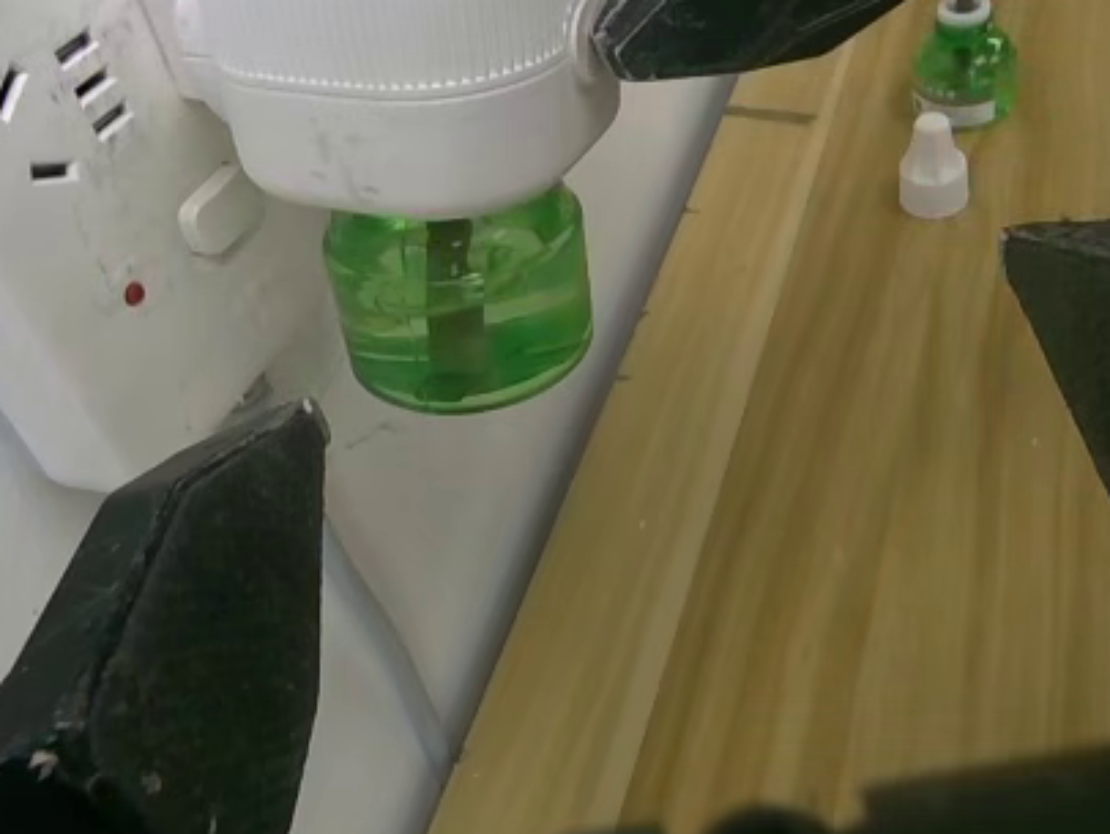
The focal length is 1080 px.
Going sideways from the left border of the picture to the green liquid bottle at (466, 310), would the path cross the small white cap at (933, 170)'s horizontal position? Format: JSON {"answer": "no"}
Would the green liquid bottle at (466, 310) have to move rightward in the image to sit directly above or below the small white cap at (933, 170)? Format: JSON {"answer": "yes"}
